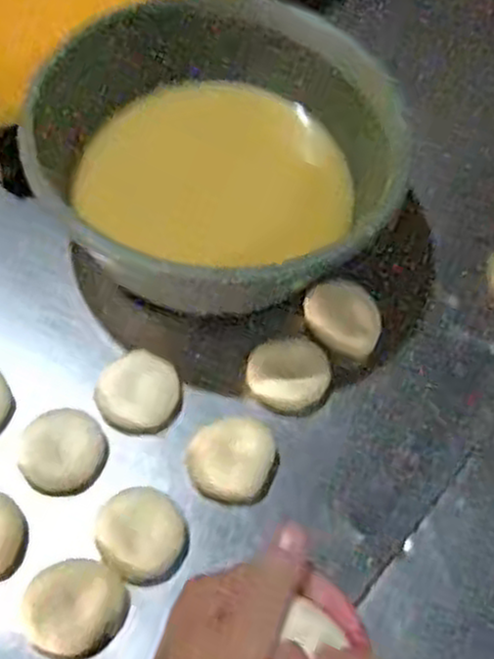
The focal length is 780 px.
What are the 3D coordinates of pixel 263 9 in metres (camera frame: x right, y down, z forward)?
(0.015, -0.292, 0.705)

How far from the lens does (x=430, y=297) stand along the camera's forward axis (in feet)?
2.249

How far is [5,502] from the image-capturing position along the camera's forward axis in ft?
1.777

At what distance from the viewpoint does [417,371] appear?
65.4 centimetres

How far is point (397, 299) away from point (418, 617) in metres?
0.249

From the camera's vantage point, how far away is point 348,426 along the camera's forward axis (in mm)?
622

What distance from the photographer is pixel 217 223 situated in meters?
0.729

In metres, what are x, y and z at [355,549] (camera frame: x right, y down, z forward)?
(0.077, 0.158, 0.577)

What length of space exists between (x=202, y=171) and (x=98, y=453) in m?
0.284

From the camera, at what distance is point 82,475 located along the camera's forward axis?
56.6 centimetres

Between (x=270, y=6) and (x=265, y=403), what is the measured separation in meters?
0.364

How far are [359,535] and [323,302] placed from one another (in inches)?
7.33

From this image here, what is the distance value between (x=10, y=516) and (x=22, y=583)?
0.045 m

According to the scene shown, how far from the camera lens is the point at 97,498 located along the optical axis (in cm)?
56.7

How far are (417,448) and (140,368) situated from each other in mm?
225

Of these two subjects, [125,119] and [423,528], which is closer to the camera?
[423,528]

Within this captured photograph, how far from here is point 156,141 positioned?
2.308ft

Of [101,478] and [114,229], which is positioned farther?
[114,229]

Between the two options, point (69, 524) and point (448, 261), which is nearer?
point (69, 524)

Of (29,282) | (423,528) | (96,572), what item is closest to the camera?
(96,572)

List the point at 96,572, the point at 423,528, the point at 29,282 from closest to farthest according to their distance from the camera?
the point at 96,572 < the point at 423,528 < the point at 29,282

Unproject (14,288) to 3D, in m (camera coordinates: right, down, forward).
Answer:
(-0.200, -0.035, 0.660)

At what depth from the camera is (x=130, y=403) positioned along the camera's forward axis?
0.584 meters
